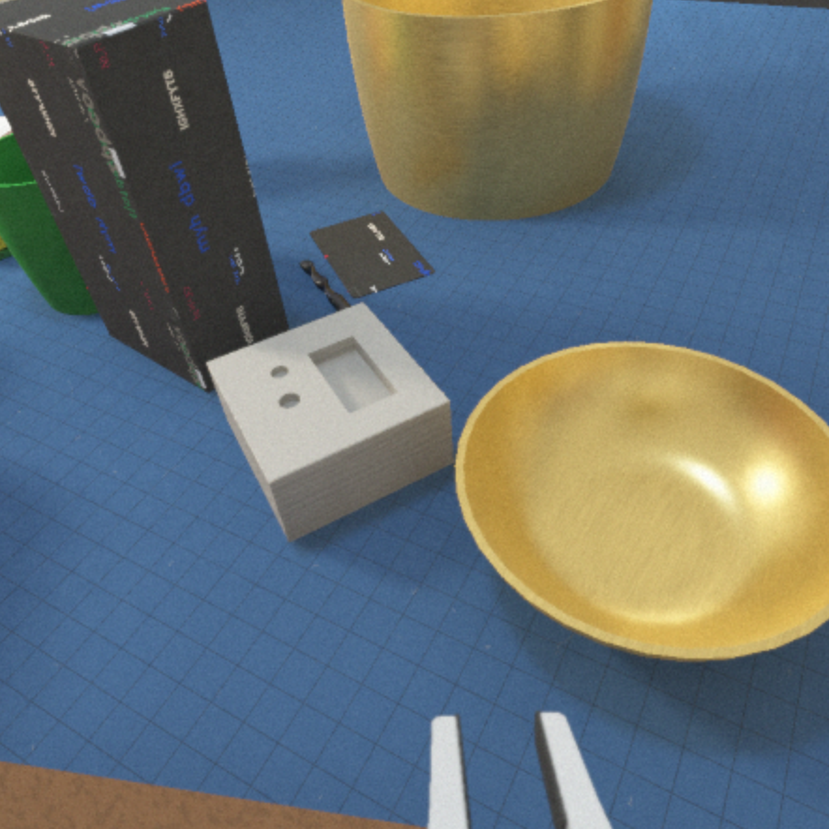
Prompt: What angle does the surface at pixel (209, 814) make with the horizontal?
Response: 53 degrees.

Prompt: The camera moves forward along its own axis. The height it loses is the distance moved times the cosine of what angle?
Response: 44 degrees.

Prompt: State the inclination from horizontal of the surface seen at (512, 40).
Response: 90 degrees.

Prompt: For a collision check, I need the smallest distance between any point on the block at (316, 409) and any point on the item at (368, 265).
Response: 5.8 cm.

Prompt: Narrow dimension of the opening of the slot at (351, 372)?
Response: 2.3 cm.

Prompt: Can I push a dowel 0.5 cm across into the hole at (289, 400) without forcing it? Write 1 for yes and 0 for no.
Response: 1

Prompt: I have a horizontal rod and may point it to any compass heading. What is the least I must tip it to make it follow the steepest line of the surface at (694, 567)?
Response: 0 degrees.

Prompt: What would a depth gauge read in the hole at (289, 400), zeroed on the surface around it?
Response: 0.5 cm.

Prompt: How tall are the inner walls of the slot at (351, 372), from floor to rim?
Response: 0.8 cm.

